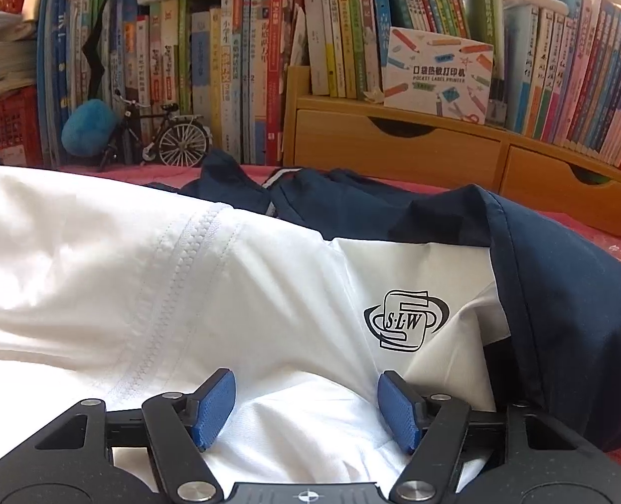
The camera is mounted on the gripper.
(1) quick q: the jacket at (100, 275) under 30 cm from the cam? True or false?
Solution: True.
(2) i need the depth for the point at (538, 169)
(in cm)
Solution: Somewhere near 36.2 cm.
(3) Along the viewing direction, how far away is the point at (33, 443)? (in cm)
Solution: About 5.6 cm.
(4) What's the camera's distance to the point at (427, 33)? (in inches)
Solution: It's 13.1 in away.
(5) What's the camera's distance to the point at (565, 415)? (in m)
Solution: Around 0.074 m.
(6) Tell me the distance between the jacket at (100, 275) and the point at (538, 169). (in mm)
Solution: Approximately 425 mm.
